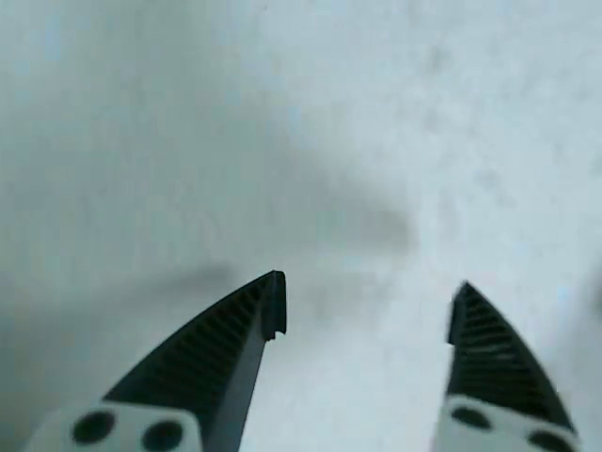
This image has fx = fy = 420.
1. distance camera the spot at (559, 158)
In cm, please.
15.1
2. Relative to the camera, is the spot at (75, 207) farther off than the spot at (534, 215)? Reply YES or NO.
NO.
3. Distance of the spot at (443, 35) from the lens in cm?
14.5
